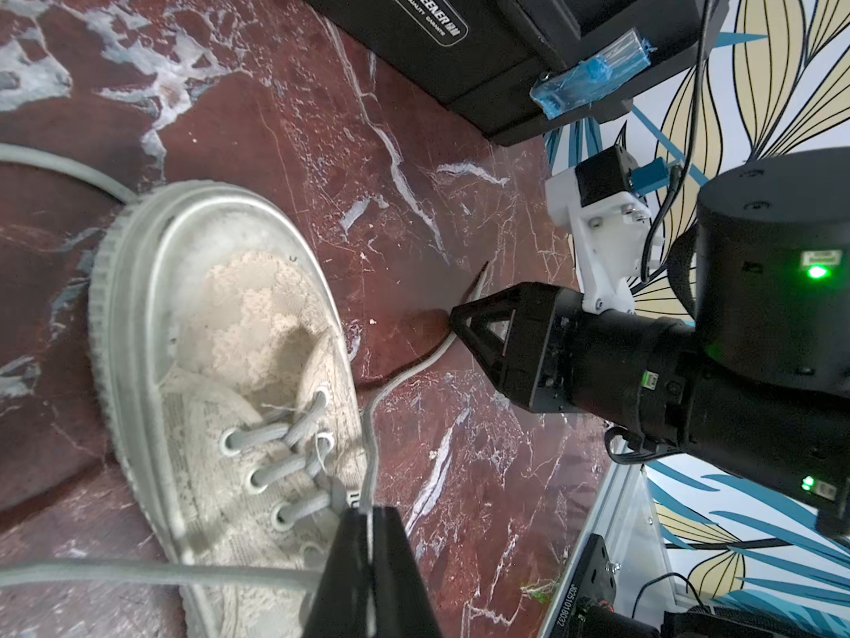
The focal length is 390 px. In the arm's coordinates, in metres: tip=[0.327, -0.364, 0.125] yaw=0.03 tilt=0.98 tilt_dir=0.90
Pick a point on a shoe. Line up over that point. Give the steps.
Shoe: at (224, 378)
Spot straight below the gripper: (253, 485)
Error right in the image ≈ -0.008 m
Error up in the image ≈ 0.033 m
Image right, in the arm's axes = (cos(yaw), sin(yaw)) = (cos(0.03), sin(0.03)) = (1.000, 0.030)
Image up, in the arm's axes = (-sin(yaw), cos(yaw)) = (-0.030, 1.000)
Move = error right × image right + error up × image up = -0.008 × (1.000, 0.030) + 0.033 × (-0.030, 1.000) = (-0.009, 0.033) m
Goal = tip + move = (0.327, -0.364) + (-0.009, 0.033) = (0.318, -0.331) m
Length of the move = √((-0.009)² + 0.033²) = 0.034 m
Lined up already (within 0.02 m)? 0.034 ≥ 0.02, so no
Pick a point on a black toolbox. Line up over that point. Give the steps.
Black toolbox: at (471, 22)
Spot straight below the gripper: (253, 485)
Error right in the image ≈ 0.120 m
Error up in the image ≈ 0.245 m
Image right, in the arm's axes = (cos(yaw), sin(yaw)) = (cos(0.03), sin(0.03)) = (1.000, 0.030)
Image up, in the arm's axes = (-sin(yaw), cos(yaw)) = (-0.030, 1.000)
Move = error right × image right + error up × image up = 0.120 × (1.000, 0.030) + 0.245 × (-0.030, 1.000) = (0.113, 0.249) m
Goal = tip + move = (0.327, -0.364) + (0.113, 0.249) = (0.440, -0.115) m
Length of the move = √(0.113² + 0.249²) = 0.273 m
Lined up already (within 0.02 m)? 0.273 ≥ 0.02, so no
